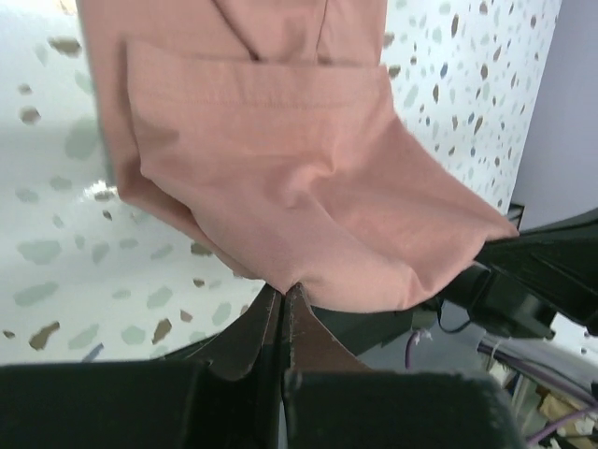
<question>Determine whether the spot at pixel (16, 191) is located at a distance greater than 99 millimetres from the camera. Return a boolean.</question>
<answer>true</answer>
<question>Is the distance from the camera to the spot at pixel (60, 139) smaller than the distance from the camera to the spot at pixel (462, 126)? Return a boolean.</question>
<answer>true</answer>
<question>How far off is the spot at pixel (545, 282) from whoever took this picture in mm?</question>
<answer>249 millimetres</answer>
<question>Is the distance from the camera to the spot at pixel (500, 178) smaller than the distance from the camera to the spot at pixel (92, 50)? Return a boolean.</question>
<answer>false</answer>
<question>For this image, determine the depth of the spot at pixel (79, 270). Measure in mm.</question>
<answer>220 millimetres</answer>
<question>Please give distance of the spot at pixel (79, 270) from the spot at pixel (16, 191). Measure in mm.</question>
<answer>57 millimetres</answer>
